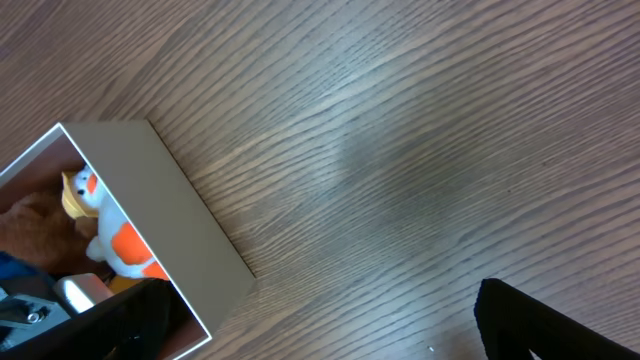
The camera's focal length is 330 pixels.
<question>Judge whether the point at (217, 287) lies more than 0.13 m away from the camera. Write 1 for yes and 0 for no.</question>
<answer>1</answer>
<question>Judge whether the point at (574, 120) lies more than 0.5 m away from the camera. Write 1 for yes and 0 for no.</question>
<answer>0</answer>
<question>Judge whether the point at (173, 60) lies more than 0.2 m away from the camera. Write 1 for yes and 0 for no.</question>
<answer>1</answer>
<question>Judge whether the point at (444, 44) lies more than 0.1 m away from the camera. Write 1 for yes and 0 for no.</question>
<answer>1</answer>
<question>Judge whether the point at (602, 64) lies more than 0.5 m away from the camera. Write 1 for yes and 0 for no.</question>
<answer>0</answer>
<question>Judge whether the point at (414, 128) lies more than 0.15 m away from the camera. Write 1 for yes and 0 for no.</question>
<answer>1</answer>
